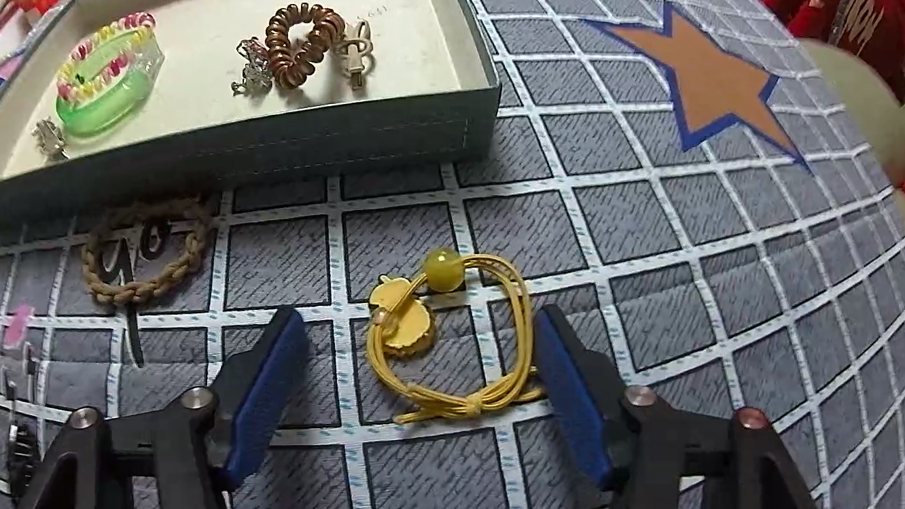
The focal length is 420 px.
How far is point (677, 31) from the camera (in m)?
0.223
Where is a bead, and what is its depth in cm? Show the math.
Position in the image: (444, 267)
Endpoints: (436, 248), (451, 291)
Apparent size = √((451 - 436)² + (291 - 248)²) = 46 px
Real size ≈ 1.4 cm
Depth = focal length · real size / apparent size = 420 · 1.4 / 46 = 12.8 cm
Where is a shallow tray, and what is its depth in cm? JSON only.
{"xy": [429, 101], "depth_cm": 13.1}
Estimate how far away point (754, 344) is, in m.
0.113
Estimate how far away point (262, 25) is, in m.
0.217
